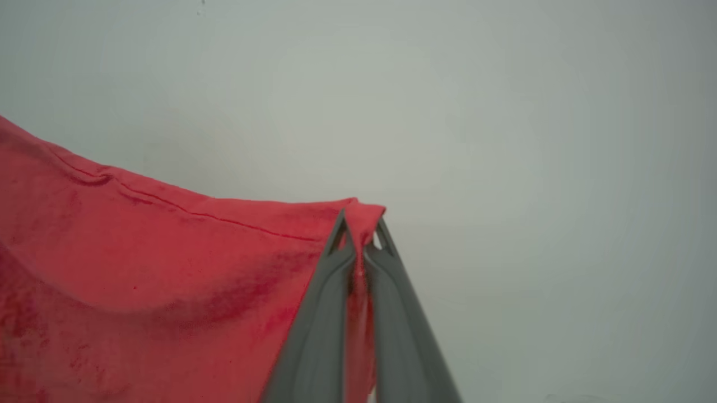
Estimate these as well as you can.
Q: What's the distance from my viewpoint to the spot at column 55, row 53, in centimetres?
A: 43.0 cm.
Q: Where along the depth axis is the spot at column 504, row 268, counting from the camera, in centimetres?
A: 35.0 cm.
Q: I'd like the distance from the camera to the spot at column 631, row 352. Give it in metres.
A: 0.331 m.
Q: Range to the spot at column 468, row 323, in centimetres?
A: 37.8 cm.
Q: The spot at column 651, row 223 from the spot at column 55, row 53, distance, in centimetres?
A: 93.1 cm.
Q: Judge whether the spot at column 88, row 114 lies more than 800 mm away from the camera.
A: No.
